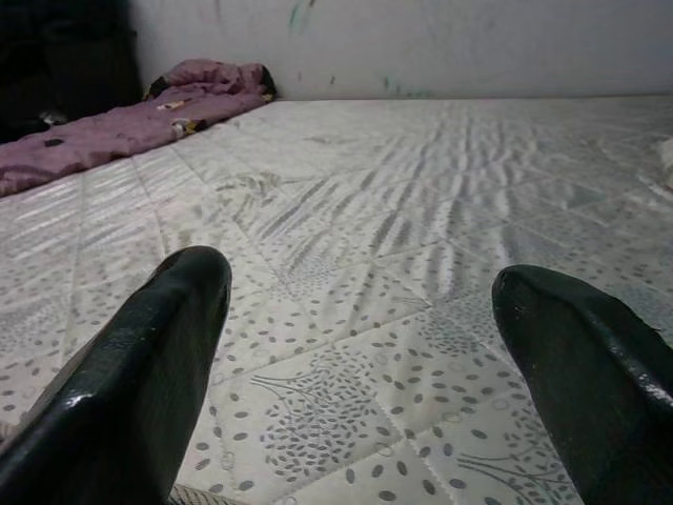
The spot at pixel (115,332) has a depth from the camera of 6 centimetres.
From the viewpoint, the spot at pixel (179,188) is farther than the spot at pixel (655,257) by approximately 29 centimetres.
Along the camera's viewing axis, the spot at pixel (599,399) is 7 centimetres out.
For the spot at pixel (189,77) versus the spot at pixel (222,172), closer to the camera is the spot at pixel (222,172).
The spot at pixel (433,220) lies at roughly 55 centimetres from the camera.
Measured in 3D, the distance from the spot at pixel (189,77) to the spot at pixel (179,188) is 100 centimetres.
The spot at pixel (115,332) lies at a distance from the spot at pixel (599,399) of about 8 centimetres.
